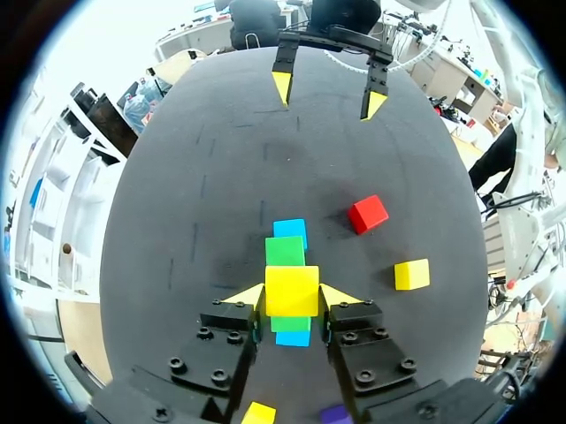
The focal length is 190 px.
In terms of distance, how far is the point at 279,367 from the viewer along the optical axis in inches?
6.09

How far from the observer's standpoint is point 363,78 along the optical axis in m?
0.322

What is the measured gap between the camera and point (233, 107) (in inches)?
11.19

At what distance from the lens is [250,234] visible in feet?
0.679

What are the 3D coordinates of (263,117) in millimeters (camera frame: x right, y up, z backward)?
(-44, 159, -270)

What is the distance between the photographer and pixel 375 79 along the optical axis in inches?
5.97

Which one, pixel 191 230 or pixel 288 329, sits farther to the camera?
pixel 191 230

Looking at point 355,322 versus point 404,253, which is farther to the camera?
point 404,253

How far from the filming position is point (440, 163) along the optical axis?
0.242 m

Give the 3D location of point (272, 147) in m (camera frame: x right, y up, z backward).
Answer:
(-0.026, 0.095, -0.247)

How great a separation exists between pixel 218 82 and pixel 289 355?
51.6 centimetres

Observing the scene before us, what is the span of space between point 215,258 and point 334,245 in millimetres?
136

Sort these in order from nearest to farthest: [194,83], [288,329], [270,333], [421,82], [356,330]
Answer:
[356,330]
[288,329]
[270,333]
[194,83]
[421,82]

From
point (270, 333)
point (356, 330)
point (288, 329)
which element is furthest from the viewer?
point (270, 333)

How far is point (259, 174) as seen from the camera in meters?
0.233

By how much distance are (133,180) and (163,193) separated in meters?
0.098

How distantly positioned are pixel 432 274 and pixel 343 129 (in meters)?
0.246

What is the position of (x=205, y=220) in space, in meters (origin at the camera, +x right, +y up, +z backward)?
(-0.106, -0.005, -0.213)

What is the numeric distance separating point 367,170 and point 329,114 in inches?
4.74

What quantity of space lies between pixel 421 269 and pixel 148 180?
15.86 inches

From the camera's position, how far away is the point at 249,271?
7.60 inches

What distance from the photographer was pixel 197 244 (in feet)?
0.667
